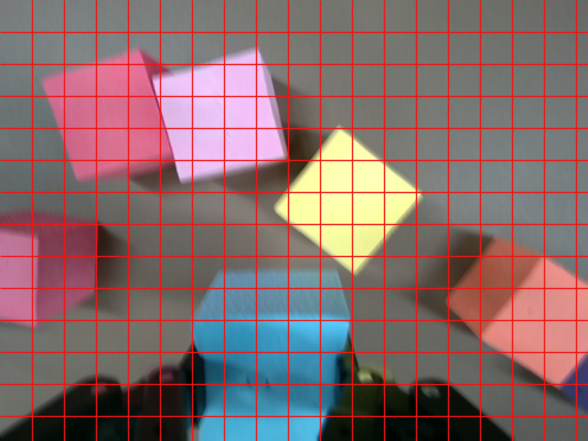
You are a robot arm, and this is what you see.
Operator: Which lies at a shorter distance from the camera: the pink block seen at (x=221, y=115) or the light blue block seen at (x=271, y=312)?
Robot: the light blue block
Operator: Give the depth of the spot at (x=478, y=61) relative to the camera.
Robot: 0.245 m
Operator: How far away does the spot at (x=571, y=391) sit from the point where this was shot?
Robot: 0.256 m
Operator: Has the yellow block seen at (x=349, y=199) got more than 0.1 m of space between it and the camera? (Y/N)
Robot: Y
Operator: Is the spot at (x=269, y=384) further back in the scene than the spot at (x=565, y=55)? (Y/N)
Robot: N
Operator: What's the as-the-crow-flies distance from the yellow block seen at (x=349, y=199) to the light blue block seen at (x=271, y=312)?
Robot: 0.097 m
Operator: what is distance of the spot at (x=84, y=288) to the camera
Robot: 0.271 m
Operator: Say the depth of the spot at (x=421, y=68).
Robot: 0.248 m
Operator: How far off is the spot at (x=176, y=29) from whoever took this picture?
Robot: 0.250 m
